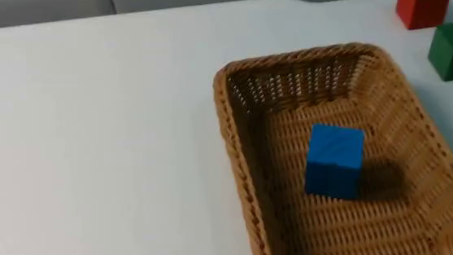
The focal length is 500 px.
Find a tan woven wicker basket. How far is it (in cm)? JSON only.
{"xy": [420, 234], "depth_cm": 47.0}
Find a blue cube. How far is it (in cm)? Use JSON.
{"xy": [335, 155], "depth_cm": 46.3}
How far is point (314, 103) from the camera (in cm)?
58.3
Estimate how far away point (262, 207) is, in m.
0.44
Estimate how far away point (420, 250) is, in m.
0.46
